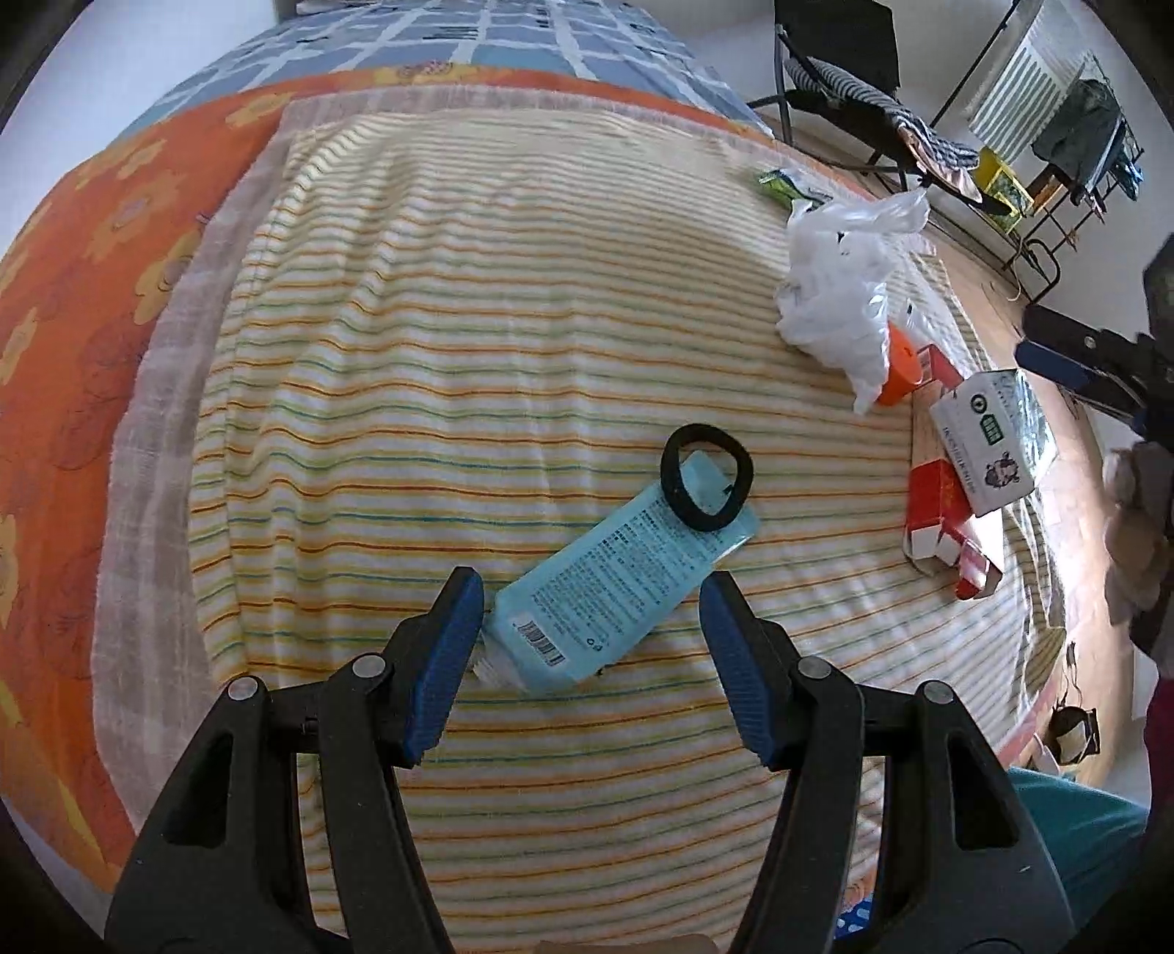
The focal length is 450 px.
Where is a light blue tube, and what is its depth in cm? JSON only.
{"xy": [624, 580], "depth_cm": 13.2}
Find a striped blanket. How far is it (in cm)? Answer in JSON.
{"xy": [441, 331], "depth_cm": 15.6}
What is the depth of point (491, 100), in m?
0.238
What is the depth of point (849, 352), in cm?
16.9
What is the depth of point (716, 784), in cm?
12.0
